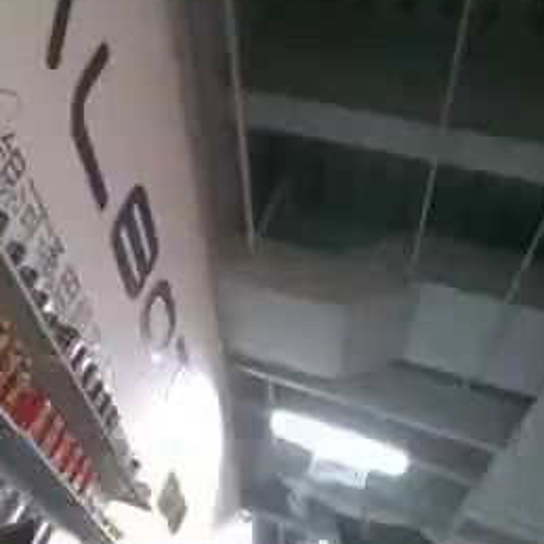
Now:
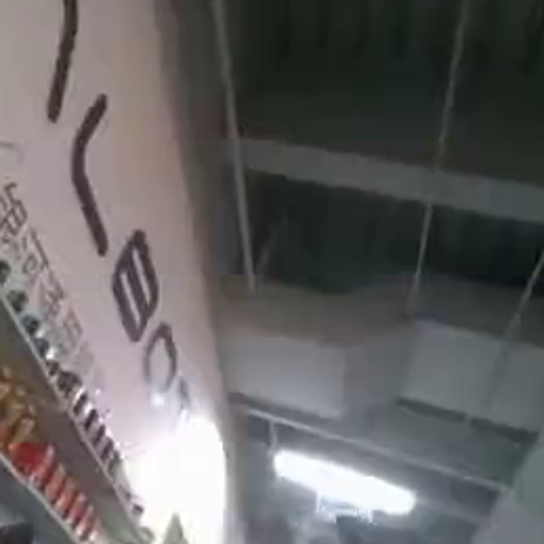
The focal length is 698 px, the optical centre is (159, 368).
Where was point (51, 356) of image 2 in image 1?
[49, 308]
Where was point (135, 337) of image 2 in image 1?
[134, 292]
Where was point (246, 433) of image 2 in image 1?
[244, 392]
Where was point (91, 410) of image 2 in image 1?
[89, 365]
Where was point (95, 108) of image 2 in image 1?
[96, 57]
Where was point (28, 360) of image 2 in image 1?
[26, 312]
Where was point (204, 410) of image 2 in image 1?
[202, 368]
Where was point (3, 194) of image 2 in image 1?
[1, 143]
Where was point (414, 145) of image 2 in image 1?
[421, 102]
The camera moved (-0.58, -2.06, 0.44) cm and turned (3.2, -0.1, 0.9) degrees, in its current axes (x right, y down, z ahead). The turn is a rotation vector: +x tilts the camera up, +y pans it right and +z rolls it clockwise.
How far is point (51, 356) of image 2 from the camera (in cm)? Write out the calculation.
In image 1: (49, 308)
Lens distortion: small
Corrected for the turn = (49, 308) rotated by (-3.2, 0.1, -0.9) degrees = (50, 349)
Shift in y = 349 − 356 = -7 px, too small to triangulate
Estimated depth ≈ 238.3 cm
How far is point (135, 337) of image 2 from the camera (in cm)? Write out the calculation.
In image 1: (134, 292)
Lens distortion: small
Corrected for the turn = (134, 292) rotated by (-3.2, 0.1, -0.9) degrees = (134, 332)
Shift in y = 332 − 337 = -5 px, too small to triangulate
Estimated depth ≈ 395.2 cm
